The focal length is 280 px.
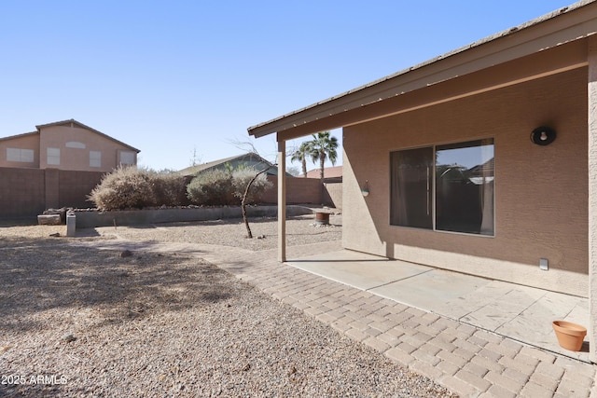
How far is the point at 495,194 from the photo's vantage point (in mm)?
4531

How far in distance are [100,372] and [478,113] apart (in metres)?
5.90

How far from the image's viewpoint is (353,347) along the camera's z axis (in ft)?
8.51

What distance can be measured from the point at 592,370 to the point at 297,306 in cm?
268

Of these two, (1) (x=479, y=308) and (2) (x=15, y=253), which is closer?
(1) (x=479, y=308)

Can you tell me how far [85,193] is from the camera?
13.2 m

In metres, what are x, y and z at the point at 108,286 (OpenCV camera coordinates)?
(-2.86, 1.32, 4.23)

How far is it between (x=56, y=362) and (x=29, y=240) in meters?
7.78

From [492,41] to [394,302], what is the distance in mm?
3060

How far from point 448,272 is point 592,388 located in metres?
3.07

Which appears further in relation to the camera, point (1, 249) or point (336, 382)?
point (1, 249)

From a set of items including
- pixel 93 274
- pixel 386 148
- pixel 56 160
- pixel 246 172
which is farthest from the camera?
pixel 56 160

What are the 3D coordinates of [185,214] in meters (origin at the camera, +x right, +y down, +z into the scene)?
(-5.31, 0.74, 13.16)

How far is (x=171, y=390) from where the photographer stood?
199cm

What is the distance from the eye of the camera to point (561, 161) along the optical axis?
152 inches

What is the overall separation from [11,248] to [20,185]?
7495mm

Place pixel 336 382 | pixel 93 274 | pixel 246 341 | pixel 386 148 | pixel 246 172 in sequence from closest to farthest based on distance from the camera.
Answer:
pixel 336 382 → pixel 246 341 → pixel 93 274 → pixel 386 148 → pixel 246 172

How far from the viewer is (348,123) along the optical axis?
455 cm

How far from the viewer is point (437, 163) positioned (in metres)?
5.29

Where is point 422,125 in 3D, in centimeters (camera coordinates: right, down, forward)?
(239, -143, 543)

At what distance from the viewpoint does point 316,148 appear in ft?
92.6

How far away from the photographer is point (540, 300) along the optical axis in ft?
12.0

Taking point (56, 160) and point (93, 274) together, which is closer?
point (93, 274)
